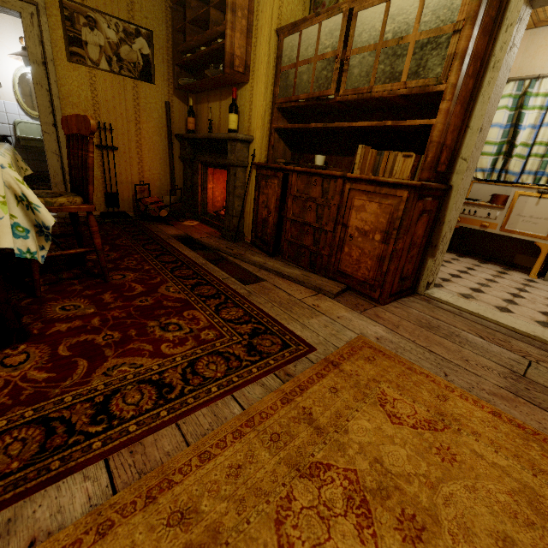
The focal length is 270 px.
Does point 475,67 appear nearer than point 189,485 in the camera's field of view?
No

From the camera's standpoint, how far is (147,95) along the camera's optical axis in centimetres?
379

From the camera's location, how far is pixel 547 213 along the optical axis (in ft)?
10.6

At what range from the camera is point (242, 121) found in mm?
3223

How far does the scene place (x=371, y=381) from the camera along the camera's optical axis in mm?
1356

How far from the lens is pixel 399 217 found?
6.49 ft

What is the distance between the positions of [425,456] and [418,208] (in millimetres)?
1592

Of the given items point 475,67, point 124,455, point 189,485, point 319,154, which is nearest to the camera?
point 189,485

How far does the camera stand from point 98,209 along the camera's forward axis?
3.88m

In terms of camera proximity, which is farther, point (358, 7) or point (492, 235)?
point (492, 235)

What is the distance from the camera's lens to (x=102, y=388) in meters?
1.15

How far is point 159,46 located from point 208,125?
118cm

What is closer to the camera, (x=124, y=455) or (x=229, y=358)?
(x=124, y=455)

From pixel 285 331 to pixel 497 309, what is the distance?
2.00 meters

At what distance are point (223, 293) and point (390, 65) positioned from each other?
2083mm

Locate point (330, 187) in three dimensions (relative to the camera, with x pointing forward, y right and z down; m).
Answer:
(2.42, 0.50, -0.77)

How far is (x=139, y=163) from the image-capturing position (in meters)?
4.01

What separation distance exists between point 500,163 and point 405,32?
122 inches

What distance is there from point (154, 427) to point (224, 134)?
3050mm

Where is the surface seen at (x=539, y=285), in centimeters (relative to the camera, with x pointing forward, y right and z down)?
(316, 307, 13)

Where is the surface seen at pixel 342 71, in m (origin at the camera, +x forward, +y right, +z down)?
(2.52, 0.63, -1.86)

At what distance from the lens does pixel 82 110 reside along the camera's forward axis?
3412 mm

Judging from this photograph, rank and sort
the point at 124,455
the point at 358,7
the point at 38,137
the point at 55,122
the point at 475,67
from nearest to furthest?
the point at 124,455
the point at 475,67
the point at 358,7
the point at 55,122
the point at 38,137
